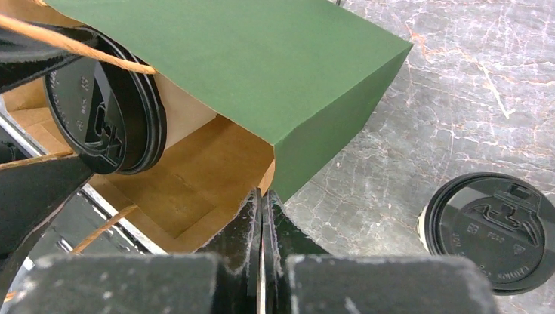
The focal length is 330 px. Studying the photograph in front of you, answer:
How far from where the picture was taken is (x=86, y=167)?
19.9 centimetres

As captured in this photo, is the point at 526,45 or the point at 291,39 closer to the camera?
the point at 291,39

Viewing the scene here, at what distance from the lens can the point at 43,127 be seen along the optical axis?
24.1 centimetres

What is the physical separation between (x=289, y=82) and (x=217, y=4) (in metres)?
0.078

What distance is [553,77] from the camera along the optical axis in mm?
357

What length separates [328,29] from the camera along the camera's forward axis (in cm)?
21.0

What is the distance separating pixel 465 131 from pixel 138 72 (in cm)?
34.3

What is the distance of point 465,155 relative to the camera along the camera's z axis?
36.0 centimetres

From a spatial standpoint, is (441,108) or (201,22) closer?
(201,22)

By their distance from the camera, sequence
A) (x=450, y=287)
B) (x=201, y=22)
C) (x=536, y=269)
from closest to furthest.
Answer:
1. (x=450, y=287)
2. (x=201, y=22)
3. (x=536, y=269)

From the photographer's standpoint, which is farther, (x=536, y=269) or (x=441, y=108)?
(x=441, y=108)

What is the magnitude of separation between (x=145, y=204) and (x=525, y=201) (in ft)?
0.870

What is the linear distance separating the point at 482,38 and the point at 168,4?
14.06 inches

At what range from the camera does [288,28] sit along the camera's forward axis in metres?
0.196

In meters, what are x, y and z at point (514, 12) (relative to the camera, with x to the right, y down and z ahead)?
(0.268, -0.164, 0.377)

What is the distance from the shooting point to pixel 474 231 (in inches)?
9.43

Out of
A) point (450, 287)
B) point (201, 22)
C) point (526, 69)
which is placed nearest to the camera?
point (450, 287)

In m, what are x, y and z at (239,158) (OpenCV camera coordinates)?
(-0.032, 0.002, 0.275)

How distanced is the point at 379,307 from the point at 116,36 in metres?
0.170

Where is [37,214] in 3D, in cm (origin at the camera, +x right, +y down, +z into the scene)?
(-12.4, 3.0, 16.3)

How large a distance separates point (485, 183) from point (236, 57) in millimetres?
200

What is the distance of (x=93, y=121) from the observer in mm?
183

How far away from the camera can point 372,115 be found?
1.268 ft
